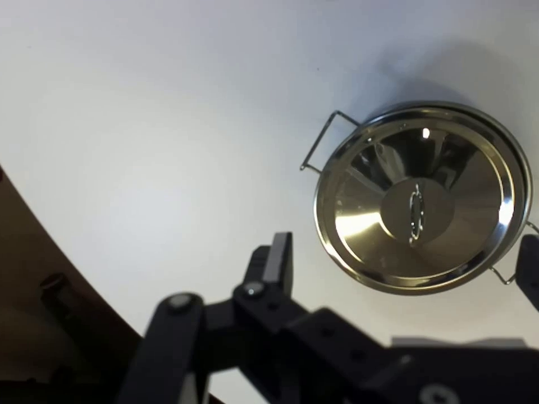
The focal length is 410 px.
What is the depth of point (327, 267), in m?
0.27
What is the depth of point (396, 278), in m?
0.22
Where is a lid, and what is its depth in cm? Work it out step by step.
Pixel: (424, 189)
Opposite edges: (348, 273), (498, 123)
Span in the image = √((498 − 348)² + (273 − 123)²) = 212 px
Physical span ≈ 10.5 cm
Distance = focal length × physical span ÷ span in the image = 410 × 10.5 ÷ 212 = 20.3 cm
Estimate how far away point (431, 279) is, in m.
0.22
